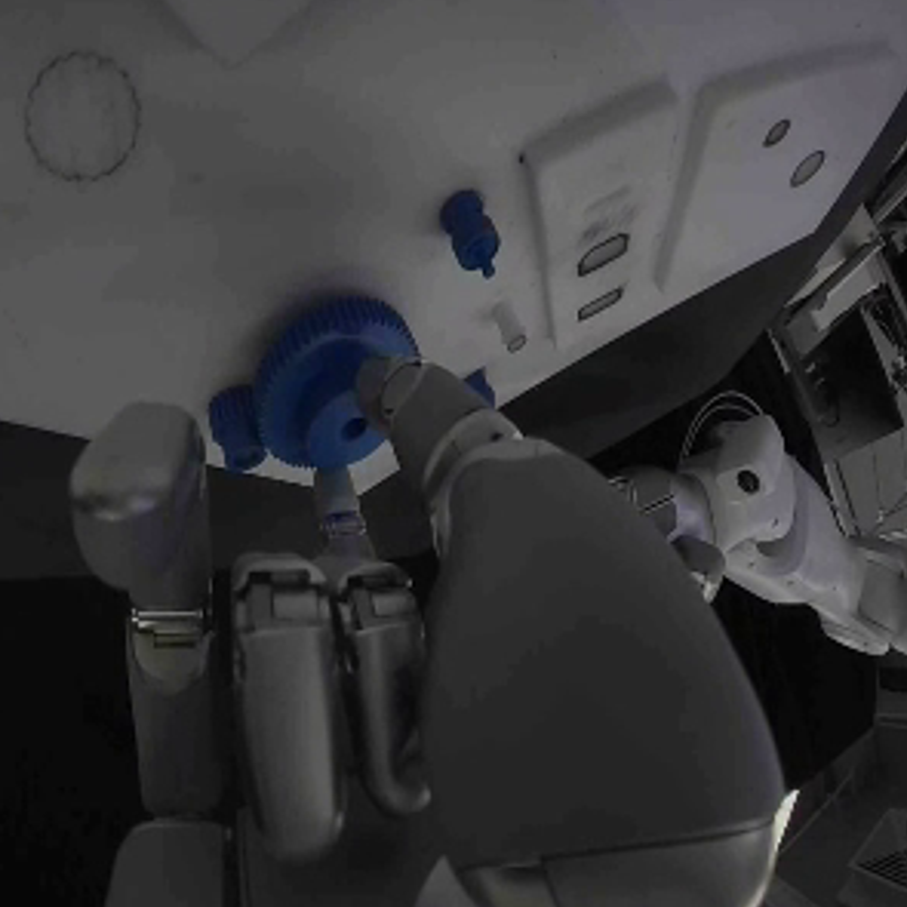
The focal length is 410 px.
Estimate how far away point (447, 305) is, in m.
0.15
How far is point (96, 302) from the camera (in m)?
0.08
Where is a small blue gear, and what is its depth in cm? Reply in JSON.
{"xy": [305, 407], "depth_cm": 13.4}
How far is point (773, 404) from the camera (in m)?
1.15
